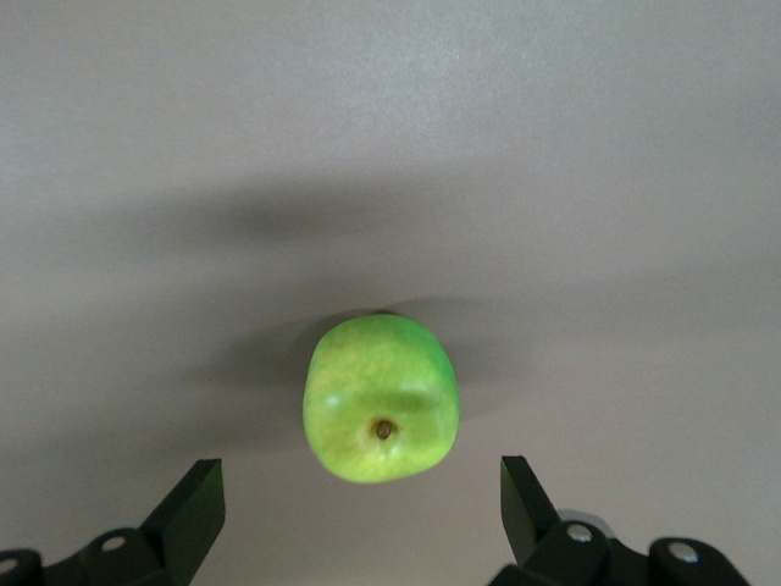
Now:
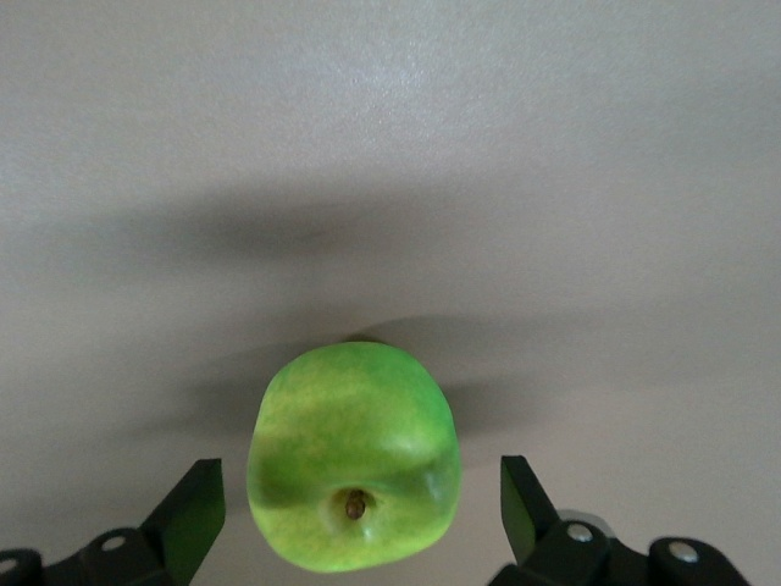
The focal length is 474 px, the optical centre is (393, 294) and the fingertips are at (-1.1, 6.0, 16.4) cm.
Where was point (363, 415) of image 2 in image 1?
[393, 364]
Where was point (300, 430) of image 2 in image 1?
[347, 373]
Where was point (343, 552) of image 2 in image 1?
[373, 464]
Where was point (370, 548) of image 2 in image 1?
[393, 462]
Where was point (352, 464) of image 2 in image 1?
[384, 398]
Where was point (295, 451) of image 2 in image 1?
[344, 387]
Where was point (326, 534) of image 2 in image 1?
[362, 450]
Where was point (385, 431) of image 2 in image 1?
[407, 376]
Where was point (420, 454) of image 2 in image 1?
[431, 393]
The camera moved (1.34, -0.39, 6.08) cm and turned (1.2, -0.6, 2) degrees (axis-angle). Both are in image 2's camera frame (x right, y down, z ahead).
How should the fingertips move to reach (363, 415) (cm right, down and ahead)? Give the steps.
Same point in image 1: (393, 364)
Lens distortion: small
Without the rotation = (393, 364) rotated by (-1.2, 0.6, -2) degrees = (401, 374)
Disparity in y = 374 − 415 = -41 px
Pixels from centre = 374 − 294 = 80 px
Depth = (focal length × move down − pixels from centre × move ahead) / disparity = (474 × (-0.39) − 80 × 6.08) / (-41) = (-184.86 − 486.4) / (-41) = -671.26 / (-41) = 16.4 cm
Right of the camera = (x − centre x) × depth / focal length = (363 − 393) × 16.4 / 474 = -1.0 cm
Down from the camera = (y − centre y) × depth / focal length = (415 − 294) × 16.4 / 474 = 4.2 cm
From the fingertips = (right, down, depth) − fingertips = (-1.0, 4.2, 16.4) − (-1.1, 6.0, 16.4) = (0.1, -1.8, 0.0) cm
If I closed now, would that point be between the fingertips? maybe
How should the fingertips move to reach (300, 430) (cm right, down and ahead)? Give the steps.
Same point in image 1: (347, 373)
Lens distortion: small
Without the rotation = (347, 373) rotated by (-1.2, 0.6, -2) degrees = (355, 385)
Disparity in x = 355 − 300 = 55 px
Pixels from centre = 355 − 393 = -38 px
Depth = (focal length × move right − pixels from centre × move ahead) / disparity = (474 × 1.34 − (-38) × 6.08) / 55 = (635.16 − (-231.04)) / 55 = 866.2 / 55 = 15.7 cm
Right of the camera = (x − centre x) × depth / focal length = (300 − 393) × 15.7 / 474 = -3.1 cm
Down from the camera = (y − centre y) × depth / focal length = (430 − 294) × 15.7 / 474 = 4.5 cm
From the fingertips = (right, down, depth) − fingertips = (-3.1, 4.5, 15.7) − (-1.1, 6.0, 16.4) = (-2.0, -1.5, -0.7) cm
If I closed now, would that point be between the fingertips? maybe
